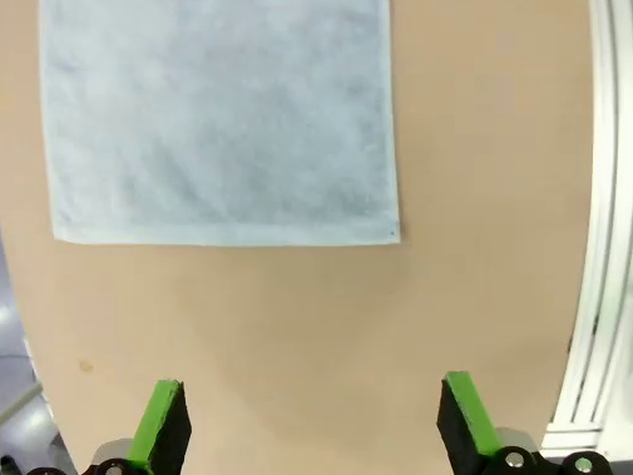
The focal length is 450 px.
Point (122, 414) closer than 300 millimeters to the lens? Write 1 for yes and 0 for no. 0
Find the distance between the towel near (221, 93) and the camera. 13.4 inches
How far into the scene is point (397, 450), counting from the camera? 15.6 inches
